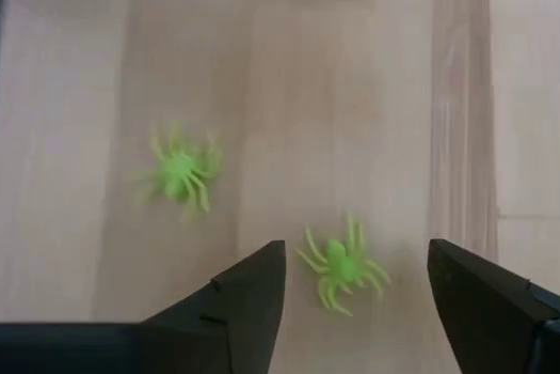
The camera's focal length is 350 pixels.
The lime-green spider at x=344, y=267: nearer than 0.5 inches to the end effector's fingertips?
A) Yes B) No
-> B)
